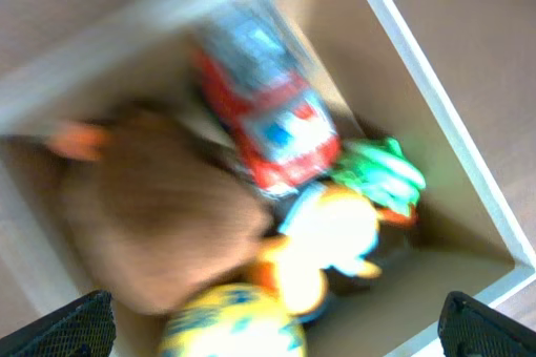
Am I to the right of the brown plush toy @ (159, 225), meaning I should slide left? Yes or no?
yes
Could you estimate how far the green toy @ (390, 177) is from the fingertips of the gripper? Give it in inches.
~5.5 inches
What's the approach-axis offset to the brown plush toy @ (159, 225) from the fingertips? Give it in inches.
~2.9 inches
